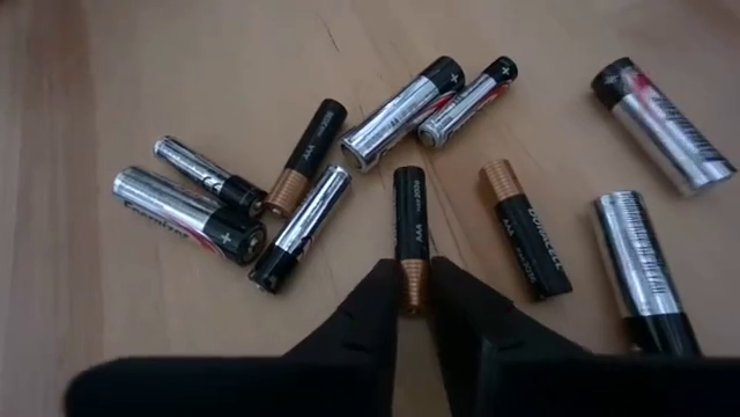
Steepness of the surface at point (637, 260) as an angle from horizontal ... 15°
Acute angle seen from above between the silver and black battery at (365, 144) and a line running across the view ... 43°
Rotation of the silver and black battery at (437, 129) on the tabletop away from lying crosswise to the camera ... 43°
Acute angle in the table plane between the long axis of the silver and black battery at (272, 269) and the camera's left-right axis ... 58°
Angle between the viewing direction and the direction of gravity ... 24°
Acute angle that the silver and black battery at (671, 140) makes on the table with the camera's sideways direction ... 67°
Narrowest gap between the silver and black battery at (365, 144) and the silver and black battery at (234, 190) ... 3cm
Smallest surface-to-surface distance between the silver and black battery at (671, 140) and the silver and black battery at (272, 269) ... 9cm
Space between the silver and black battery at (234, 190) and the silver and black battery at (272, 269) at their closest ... 1cm
